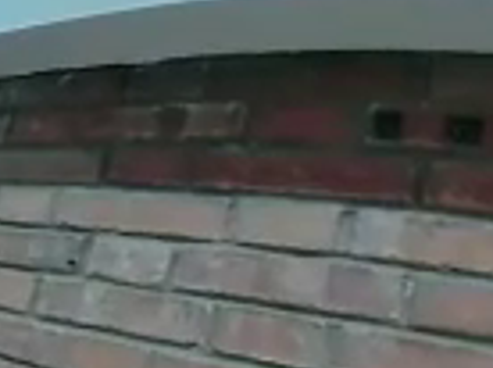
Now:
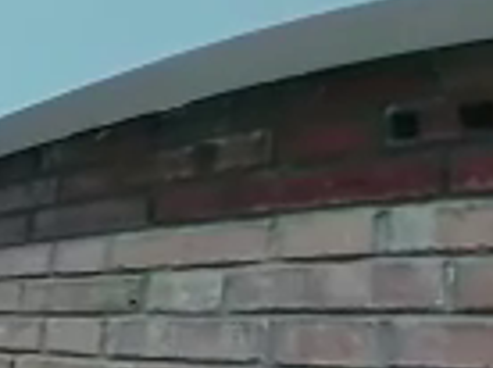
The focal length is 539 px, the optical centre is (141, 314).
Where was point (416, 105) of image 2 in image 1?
[402, 106]
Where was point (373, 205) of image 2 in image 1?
[340, 202]
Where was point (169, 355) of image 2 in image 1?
[103, 324]
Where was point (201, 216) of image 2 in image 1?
[158, 182]
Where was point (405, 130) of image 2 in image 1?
[386, 130]
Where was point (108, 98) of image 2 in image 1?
[79, 40]
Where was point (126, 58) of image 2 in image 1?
[106, 1]
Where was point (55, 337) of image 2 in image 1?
out of view
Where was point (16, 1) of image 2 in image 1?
out of view
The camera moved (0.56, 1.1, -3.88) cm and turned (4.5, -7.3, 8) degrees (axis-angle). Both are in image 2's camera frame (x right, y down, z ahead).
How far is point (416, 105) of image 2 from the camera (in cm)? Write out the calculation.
Match in image 1: (402, 106)
Lens distortion: too large to triangulate
Depth by eye ~ 50.1 cm
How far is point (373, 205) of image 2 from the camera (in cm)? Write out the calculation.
Match in image 1: (340, 202)
Lens distortion: too large to triangulate
Depth by eye ~ 51.7 cm
